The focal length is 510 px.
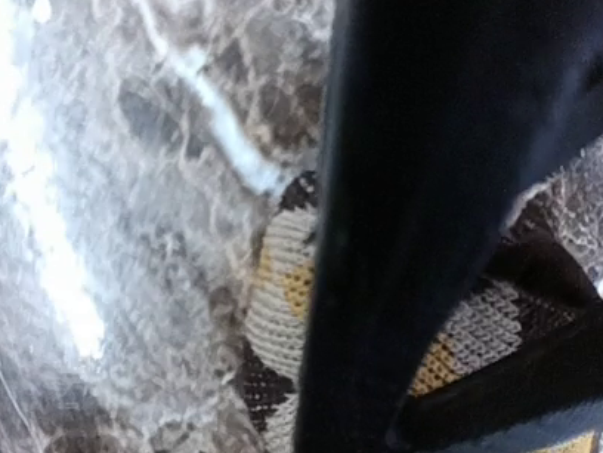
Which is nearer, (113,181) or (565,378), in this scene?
(565,378)

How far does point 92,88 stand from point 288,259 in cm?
4.7

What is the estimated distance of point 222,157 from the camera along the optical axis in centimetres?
8.8

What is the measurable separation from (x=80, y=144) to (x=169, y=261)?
26mm

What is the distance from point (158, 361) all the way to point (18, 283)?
1.18 inches

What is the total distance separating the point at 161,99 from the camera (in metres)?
0.084

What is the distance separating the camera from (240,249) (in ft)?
0.296

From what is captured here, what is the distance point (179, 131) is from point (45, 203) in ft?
0.090

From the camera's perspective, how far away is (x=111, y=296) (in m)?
0.086

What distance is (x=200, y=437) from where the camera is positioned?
93mm

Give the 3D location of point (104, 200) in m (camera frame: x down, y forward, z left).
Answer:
(-0.004, 0.084, 0.035)

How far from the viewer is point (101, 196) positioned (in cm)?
8.4

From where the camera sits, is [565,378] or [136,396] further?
[136,396]

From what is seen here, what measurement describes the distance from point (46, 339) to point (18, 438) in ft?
0.078

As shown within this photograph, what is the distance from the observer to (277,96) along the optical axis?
3.47 inches

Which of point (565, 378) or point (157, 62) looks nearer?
point (565, 378)

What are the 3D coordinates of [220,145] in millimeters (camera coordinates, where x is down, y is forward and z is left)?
(-14, 87, 14)

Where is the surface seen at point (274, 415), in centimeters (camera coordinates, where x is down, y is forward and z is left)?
(2.8, 7.2, 0.4)

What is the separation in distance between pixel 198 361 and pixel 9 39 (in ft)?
0.227

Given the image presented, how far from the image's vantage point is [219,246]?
0.089 m

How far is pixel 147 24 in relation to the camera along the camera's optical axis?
0.082m
